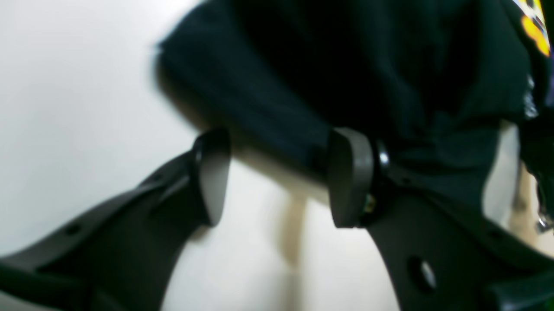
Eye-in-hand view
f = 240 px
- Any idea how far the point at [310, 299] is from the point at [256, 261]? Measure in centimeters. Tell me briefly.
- 4.5 cm or so.
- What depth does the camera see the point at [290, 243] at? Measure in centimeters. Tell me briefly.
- Looks like 13.0 cm.
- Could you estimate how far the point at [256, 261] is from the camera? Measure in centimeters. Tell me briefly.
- 12.3 cm or so.
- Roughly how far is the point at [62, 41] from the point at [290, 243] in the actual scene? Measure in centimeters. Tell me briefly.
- They're about 13.0 cm apart.
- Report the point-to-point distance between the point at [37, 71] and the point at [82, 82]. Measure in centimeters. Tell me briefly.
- Somewhere around 1.3 cm.
